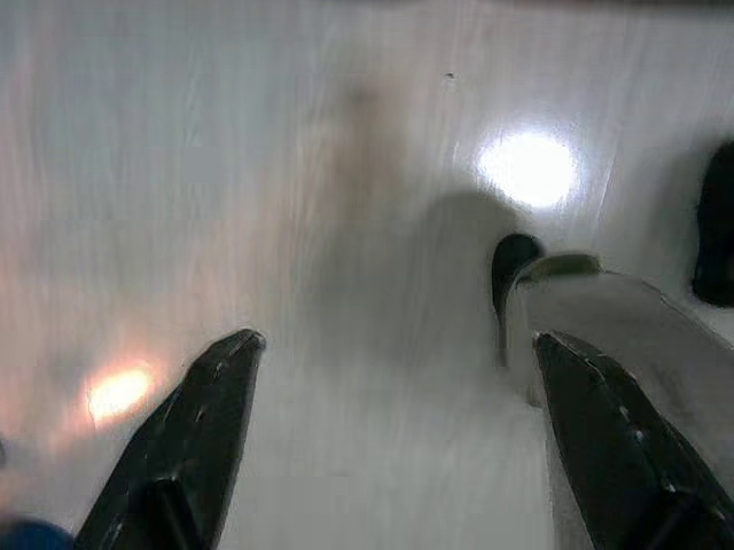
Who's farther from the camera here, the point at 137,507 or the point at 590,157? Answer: Probably the point at 590,157.
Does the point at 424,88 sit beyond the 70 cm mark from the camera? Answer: Nope
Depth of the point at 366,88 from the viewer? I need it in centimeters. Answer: 55.1 cm.
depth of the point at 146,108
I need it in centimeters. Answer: It's about 58.1 cm away.
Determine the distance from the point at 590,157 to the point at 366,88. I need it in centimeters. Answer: Looks like 27.4 cm.
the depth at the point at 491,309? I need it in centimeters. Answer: It's roughly 60.3 cm from the lens.
